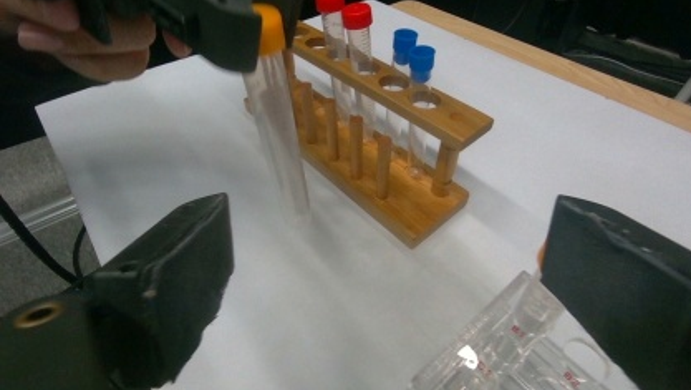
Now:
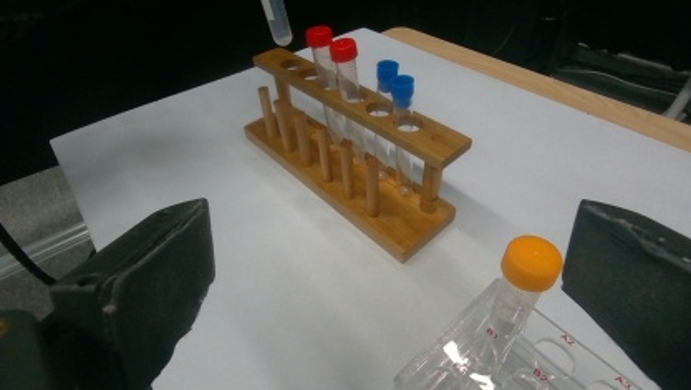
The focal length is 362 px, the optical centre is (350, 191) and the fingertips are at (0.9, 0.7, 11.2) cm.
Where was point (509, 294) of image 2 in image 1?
[537, 289]
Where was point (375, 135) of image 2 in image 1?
[387, 111]
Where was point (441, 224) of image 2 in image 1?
[453, 209]
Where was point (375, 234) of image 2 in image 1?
[383, 218]
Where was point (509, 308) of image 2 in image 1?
[537, 304]
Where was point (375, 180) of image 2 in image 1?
[386, 160]
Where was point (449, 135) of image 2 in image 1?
[469, 113]
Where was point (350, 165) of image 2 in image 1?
[359, 143]
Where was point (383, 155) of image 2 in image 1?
[393, 133]
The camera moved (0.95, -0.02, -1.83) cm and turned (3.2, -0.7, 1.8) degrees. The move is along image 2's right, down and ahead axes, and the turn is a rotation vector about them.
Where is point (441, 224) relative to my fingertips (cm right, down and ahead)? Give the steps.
In image 1: (453, 209)
Lens distortion: small
Corrected for the turn = (453, 209) rotated by (-3.2, 0.7, -1.8) degrees = (459, 226)
Parallax in x = 459 - 441 = 18 px
Pixels from centre = 459 - 350 = 109 px
Depth = (focal length * move right - pixels from centre * move ahead) / parallax = (362 * 0.95 - 109 * (-1.83)) / 18 = (343.9 - (-199.47)) / 18 = 543.37 / 18 = 30.2 cm
Right of the camera = (x - centre x) * depth / focal length = (441 - 350) * 30.2 / 362 = 7.6 cm
Down from the camera = (y - centre y) * depth / focal length = (224 - 191) * 30.2 / 362 = 2.8 cm
Offset = (right, down, depth) - fingertips = (7.6, 2.8, 30.2) - (0.9, 0.7, 11.2) = (6.7, 2.1, 19.0) cm
If I closed now, would that point be between the fingertips? no
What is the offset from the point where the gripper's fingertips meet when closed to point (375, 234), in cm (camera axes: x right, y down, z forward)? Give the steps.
In image 1: (383, 218)
Lens distortion: small
Corrected for the turn = (383, 218) rotated by (-3.2, 0.7, -1.8) degrees = (389, 237)
Parallax in x = 389 - 375 = 14 px
Pixels from centre = 389 - 350 = 39 px
Depth = (focal length * move right - pixels from centre * move ahead) / parallax = (362 * 0.95 - 39 * (-1.83)) / 14 = (343.9 - (-71.37)) / 14 = 415.27 / 14 = 29.7 cm
Right of the camera = (x - centre x) * depth / focal length = (375 - 350) * 29.7 / 362 = 2.1 cm
Down from the camera = (y - centre y) * depth / focal length = (234 - 191) * 29.7 / 362 = 3.5 cm
Offset = (right, down, depth) - fingertips = (2.1, 3.5, 29.7) - (0.9, 0.7, 11.2) = (1.2, 2.8, 18.5) cm
If I closed now, would that point be between the fingertips? no
